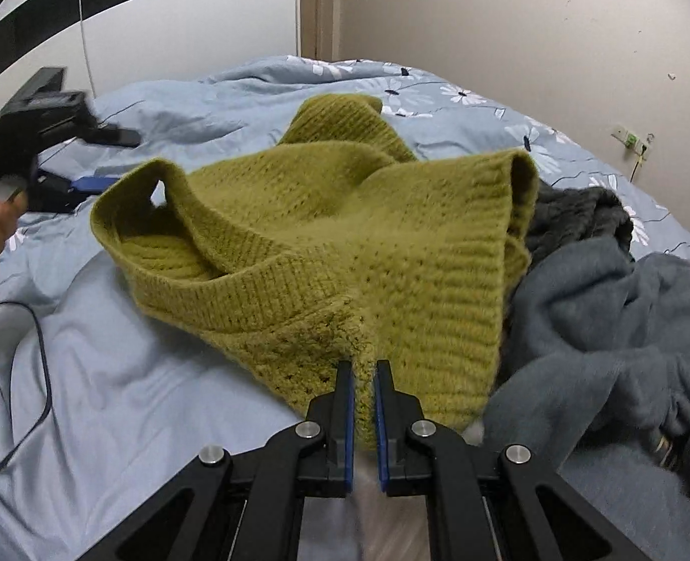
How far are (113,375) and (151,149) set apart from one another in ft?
1.804

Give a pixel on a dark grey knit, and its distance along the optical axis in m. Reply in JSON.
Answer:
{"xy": [576, 216], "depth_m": 0.146}

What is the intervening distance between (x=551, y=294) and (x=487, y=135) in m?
0.493

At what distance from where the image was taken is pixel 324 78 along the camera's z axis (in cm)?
80.0

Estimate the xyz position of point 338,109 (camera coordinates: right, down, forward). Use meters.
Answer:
(-0.009, -0.211, 0.343)

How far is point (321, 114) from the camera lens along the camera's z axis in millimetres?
342

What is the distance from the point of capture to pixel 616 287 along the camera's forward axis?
10.9 cm

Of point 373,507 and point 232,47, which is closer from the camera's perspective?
point 373,507

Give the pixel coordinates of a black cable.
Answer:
[47,380]

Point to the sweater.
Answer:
(320,246)

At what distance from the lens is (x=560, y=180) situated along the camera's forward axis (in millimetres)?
492

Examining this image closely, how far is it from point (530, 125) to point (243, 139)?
0.709m

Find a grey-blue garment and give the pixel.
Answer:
(636, 327)

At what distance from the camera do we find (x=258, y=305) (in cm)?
14.6

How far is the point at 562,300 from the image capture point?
0.124 metres

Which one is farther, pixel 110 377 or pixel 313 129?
pixel 313 129

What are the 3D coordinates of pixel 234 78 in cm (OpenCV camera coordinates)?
(-33.6, -60.4, 74.6)

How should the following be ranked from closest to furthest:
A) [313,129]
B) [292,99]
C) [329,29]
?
[313,129] → [292,99] → [329,29]

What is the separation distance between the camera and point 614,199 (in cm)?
14.3

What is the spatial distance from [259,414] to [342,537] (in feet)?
0.253

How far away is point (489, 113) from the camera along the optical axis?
68.6cm
